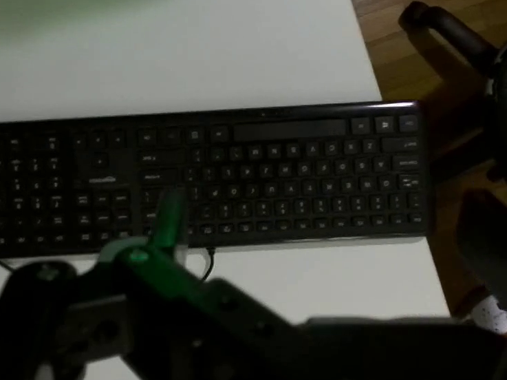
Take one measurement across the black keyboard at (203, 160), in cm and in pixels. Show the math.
Physical size ≈ 13.4 cm
Edge pixels: (201, 112), (208, 245)
Apparent size = sqrt((208 - 201)^2 + (245 - 112)^2) = 133 px
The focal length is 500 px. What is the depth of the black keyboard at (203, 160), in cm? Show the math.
Depth = focal length * physical size / apparent size = 500 * 13.4 / 133 = 50.4 cm
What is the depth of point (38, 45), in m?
0.51
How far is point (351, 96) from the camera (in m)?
0.51
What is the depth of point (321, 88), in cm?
51.2
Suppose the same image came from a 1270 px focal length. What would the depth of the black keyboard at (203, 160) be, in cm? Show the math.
Depth = focal length * physical size / apparent size = 1270 * 13.4 / 133 = 128.0 cm
